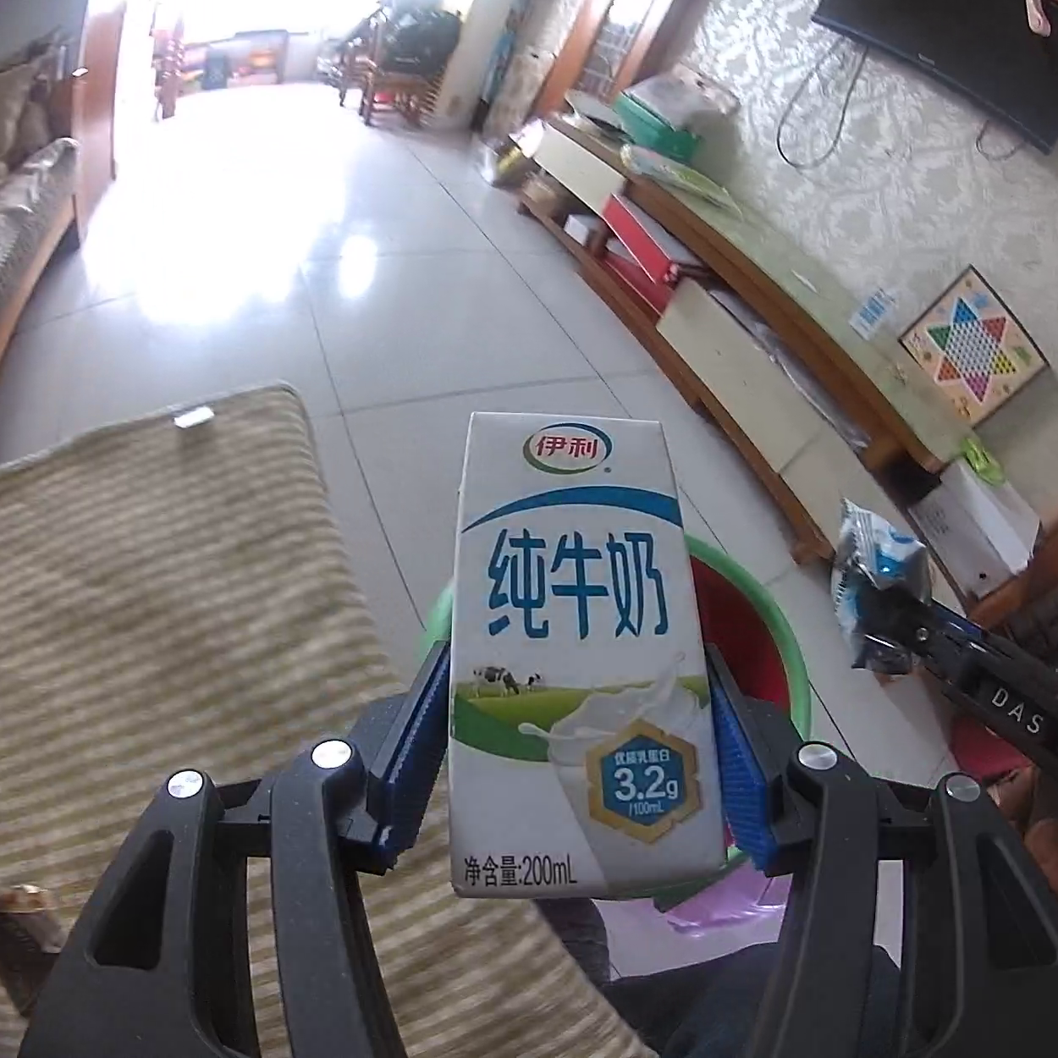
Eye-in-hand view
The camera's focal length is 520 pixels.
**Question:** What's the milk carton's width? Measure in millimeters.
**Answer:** 51 mm

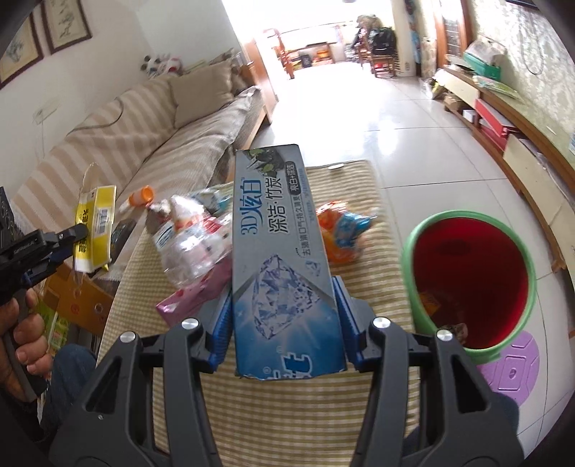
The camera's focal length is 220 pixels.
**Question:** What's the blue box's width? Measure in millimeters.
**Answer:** 47 mm

